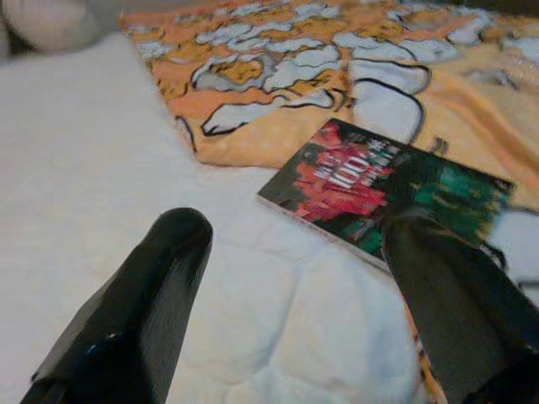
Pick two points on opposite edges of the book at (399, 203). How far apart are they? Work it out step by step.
Physical size ≈ 19.8 cm
Edges: (287, 163), (486, 235)
Size in the image = √((486 - 287)² + (235 - 163)²) = 212 px
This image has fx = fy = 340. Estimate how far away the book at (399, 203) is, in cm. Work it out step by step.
Distance from the camera = focal length · physical size / size in the image = 340 · 19.8 / 212 = 31.8 cm
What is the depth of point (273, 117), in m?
0.434
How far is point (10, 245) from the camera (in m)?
0.348
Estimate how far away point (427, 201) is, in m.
0.313
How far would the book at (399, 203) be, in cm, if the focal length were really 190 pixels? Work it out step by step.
Distance from the camera = focal length · physical size / size in the image = 190 · 19.8 / 212 = 17.7 cm
